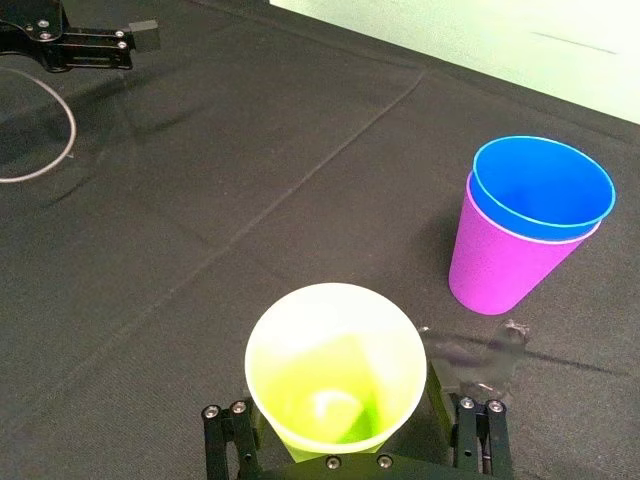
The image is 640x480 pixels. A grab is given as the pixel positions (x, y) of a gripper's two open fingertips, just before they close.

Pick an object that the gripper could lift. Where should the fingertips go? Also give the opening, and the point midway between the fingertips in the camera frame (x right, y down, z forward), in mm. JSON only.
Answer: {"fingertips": [[443, 187], [605, 256]], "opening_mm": 86, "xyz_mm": [102, -14, 206]}

